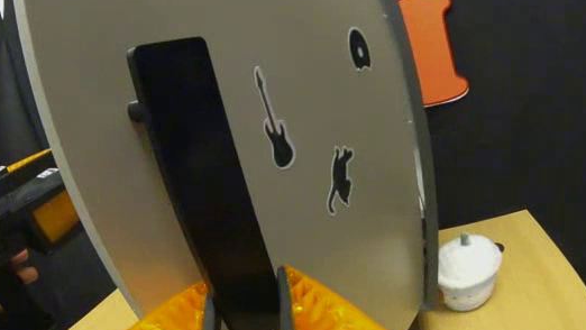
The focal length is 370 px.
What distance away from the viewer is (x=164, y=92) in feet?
0.333

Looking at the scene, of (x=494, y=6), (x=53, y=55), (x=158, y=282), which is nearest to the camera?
(x=53, y=55)

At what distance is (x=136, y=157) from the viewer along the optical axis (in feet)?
0.367

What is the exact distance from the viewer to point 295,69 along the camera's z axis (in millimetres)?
172

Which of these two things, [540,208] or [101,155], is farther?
[540,208]

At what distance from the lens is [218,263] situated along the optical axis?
120 millimetres

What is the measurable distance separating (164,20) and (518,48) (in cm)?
79.1

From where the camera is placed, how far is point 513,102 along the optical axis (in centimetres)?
68.3

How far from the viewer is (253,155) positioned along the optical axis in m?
0.146

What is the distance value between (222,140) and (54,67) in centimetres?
6.2

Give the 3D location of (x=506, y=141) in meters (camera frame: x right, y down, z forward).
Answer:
(0.486, -0.039, 0.713)

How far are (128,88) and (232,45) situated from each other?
50 millimetres

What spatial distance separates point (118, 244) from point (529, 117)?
84.4 centimetres

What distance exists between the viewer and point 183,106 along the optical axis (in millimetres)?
107

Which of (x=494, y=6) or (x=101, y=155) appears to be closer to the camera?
(x=101, y=155)

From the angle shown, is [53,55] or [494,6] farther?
[494,6]

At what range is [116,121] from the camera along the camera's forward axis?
10.4cm

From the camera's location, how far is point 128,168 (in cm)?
10.9

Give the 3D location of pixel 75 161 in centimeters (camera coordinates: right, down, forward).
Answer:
(-6.3, 0.1, 9.1)

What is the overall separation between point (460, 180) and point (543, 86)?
12.28 inches

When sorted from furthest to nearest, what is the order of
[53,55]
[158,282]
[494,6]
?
1. [494,6]
2. [158,282]
3. [53,55]

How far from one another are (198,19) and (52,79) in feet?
0.208

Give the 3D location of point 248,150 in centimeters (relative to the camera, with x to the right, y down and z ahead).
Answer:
(-1.8, -0.6, 14.4)
